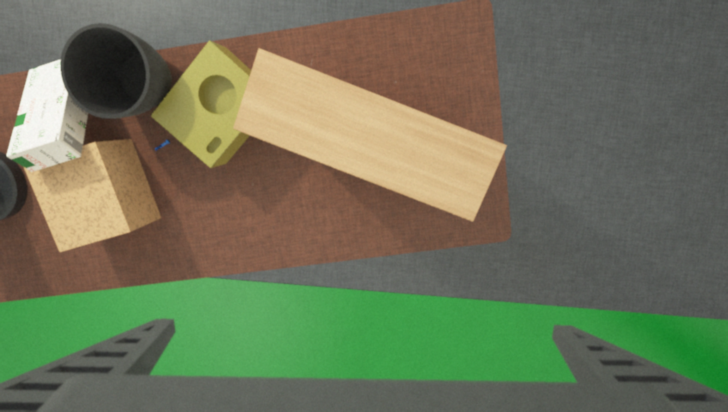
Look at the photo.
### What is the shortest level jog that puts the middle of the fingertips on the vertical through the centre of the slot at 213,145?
Around 18.6 cm

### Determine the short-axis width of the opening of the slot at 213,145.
Around 1.0 cm

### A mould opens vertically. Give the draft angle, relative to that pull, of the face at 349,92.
Around 90°

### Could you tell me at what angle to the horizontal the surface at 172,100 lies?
Around 0°

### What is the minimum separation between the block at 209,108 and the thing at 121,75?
Around 0.5 cm

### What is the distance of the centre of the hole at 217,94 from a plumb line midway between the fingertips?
Around 19.4 cm

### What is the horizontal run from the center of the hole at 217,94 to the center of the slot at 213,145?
Around 5.4 cm

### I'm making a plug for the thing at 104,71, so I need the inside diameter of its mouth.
Around 8.5 cm

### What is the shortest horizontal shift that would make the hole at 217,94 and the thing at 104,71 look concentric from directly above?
Around 10.4 cm

